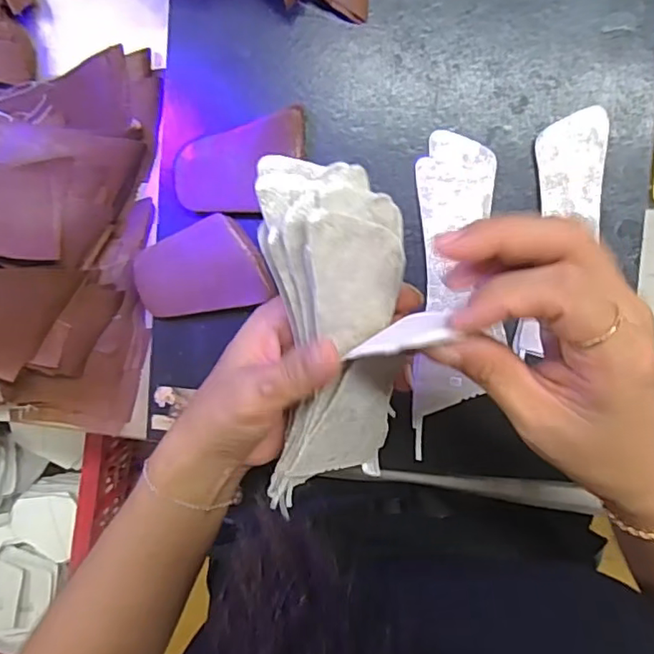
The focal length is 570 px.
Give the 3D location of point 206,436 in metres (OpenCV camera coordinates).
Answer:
(-0.057, 0.052, 0.273)

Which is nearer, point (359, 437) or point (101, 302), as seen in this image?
point (359, 437)

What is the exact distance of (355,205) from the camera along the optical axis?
23.6cm

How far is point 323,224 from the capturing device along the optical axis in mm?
224

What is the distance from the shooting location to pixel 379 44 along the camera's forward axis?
13.87 inches

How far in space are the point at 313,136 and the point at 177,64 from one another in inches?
3.72

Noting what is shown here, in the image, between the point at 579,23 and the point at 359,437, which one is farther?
the point at 579,23

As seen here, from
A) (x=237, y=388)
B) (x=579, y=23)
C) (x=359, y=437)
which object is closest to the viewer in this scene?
(x=237, y=388)

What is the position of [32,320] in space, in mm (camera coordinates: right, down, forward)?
(-186, -4, 361)

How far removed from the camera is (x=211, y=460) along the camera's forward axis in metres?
0.29

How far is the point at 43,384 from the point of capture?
0.40 metres

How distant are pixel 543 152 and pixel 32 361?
346 mm

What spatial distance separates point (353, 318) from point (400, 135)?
0.535 ft

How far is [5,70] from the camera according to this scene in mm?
366

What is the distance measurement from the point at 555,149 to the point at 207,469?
272mm

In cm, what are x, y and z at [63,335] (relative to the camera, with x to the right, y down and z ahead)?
(-17.2, 0.6, 37.5)

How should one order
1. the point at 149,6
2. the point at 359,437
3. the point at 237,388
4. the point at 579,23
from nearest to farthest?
the point at 237,388 → the point at 359,437 → the point at 579,23 → the point at 149,6

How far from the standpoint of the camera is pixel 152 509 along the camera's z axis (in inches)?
11.85

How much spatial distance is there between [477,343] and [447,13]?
0.768 feet

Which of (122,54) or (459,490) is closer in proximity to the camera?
(122,54)

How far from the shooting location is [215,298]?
1.224ft

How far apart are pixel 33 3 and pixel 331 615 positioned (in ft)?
1.36

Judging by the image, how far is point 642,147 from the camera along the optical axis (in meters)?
0.34
